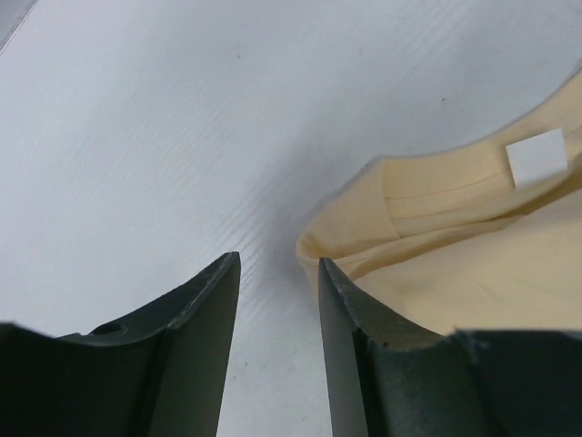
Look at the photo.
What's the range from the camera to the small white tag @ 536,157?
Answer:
Its depth is about 0.184 m.
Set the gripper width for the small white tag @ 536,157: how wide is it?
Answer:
0.028 m
